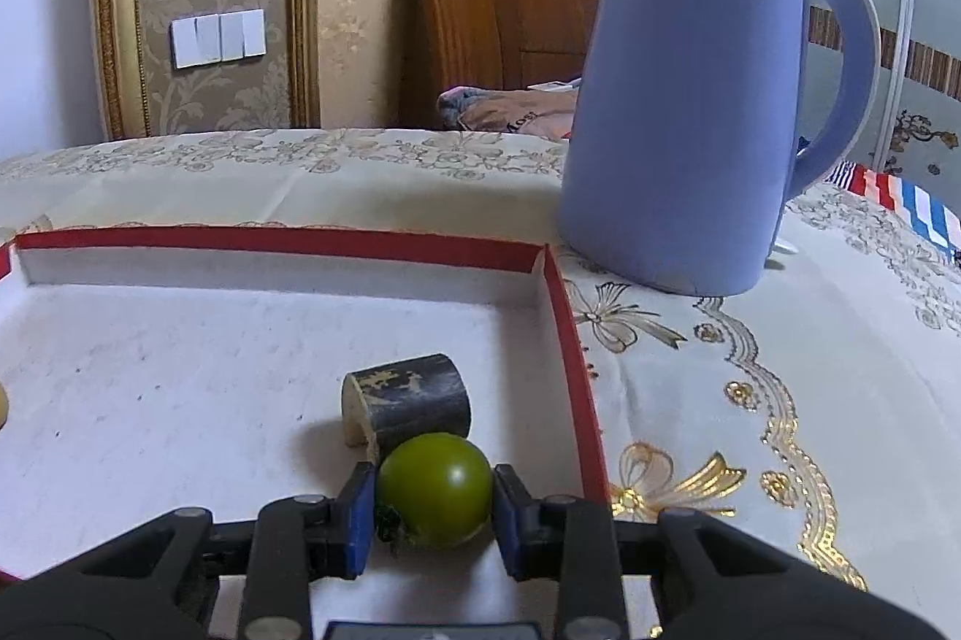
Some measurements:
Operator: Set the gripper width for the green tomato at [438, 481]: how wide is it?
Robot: 2.6 centimetres
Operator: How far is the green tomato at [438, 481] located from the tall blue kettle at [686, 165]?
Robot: 23.1 centimetres
